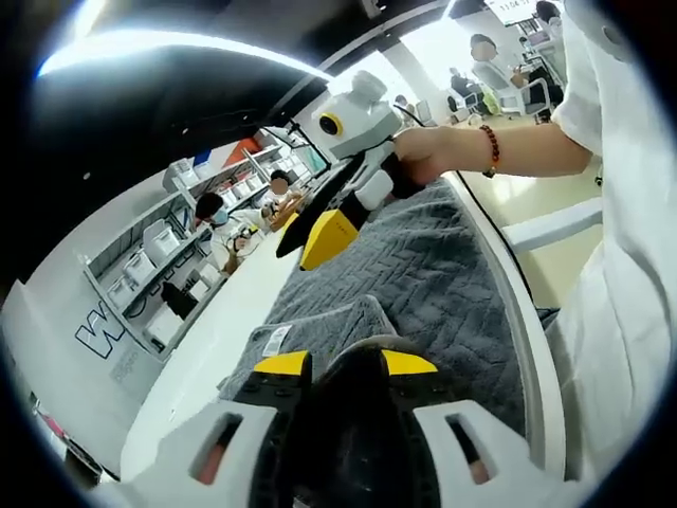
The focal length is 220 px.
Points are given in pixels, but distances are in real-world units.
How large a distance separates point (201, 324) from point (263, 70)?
3860mm

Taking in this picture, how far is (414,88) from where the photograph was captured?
4.18 metres

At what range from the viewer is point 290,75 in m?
3.29

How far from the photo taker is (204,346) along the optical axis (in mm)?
481

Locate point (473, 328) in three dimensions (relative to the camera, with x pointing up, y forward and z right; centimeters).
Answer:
(-4.7, 12.0, 8.4)

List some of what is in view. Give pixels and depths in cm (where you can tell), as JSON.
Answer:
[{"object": "bead bracelet", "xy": [495, 148]}, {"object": "grey herringbone towel", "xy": [424, 275], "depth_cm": 19.4}, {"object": "white label", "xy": [275, 338], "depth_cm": 26.2}, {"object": "white table", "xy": [217, 343]}]

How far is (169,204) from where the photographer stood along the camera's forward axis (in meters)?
2.03

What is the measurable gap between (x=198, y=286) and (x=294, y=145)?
6.073 feet

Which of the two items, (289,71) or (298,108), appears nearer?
(289,71)

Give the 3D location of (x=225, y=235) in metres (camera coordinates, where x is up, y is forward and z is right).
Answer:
(0.146, 1.539, -0.884)

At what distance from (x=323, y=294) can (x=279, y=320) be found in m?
0.08

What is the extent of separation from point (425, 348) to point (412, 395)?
73 millimetres

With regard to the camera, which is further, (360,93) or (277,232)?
(277,232)

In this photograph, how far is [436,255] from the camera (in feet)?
0.67

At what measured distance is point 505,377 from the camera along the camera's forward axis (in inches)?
3.19

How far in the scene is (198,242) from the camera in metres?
2.54

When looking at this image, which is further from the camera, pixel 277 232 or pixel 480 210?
pixel 277 232

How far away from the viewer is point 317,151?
1970mm
